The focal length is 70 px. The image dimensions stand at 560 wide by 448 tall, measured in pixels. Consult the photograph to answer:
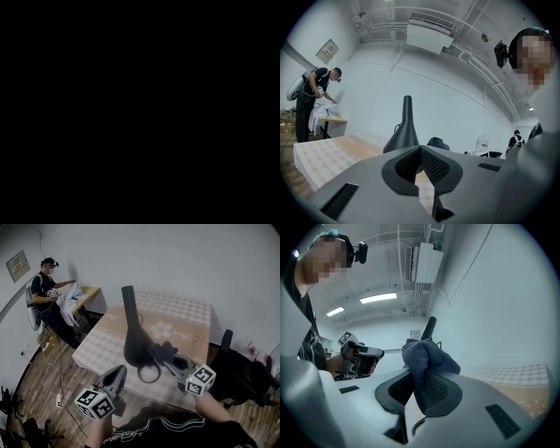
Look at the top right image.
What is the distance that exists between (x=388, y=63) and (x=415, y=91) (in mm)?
959

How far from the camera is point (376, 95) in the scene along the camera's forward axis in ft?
3.61

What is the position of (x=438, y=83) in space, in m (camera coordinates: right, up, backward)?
(0.401, 0.633, -1.337)

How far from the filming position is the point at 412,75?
4.185ft

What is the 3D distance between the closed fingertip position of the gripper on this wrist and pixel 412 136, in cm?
11.1

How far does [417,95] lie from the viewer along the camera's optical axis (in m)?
1.22

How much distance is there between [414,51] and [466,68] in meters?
1.66

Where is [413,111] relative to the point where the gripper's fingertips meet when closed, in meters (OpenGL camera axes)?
(-0.113, 0.074, -1.053)

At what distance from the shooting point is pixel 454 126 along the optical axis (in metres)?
1.25

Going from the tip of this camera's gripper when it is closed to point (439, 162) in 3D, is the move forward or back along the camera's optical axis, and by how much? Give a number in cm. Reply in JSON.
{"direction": "back", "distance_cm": 4.6}

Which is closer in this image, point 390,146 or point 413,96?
point 390,146

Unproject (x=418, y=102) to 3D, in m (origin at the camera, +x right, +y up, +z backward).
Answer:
(-0.013, 0.182, -1.203)

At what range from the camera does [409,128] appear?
226mm

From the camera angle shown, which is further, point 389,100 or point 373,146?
point 389,100

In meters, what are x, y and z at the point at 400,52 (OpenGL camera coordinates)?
(-0.450, 1.460, -1.240)

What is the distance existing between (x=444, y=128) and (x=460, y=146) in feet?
2.05

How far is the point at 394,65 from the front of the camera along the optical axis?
1.24 meters

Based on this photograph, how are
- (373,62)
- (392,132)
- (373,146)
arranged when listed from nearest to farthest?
(373,146) < (392,132) < (373,62)

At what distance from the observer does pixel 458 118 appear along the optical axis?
129.1 centimetres

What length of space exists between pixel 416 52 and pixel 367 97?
1.63 metres

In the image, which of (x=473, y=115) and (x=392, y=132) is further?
(x=473, y=115)

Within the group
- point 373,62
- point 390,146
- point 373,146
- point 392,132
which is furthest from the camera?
point 373,62

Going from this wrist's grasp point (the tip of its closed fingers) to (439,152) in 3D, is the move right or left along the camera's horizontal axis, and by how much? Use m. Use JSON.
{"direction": "right", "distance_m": 0.019}

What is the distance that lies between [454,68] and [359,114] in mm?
2500

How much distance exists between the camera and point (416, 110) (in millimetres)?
1173

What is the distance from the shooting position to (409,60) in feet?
4.38

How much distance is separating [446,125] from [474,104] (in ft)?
3.42
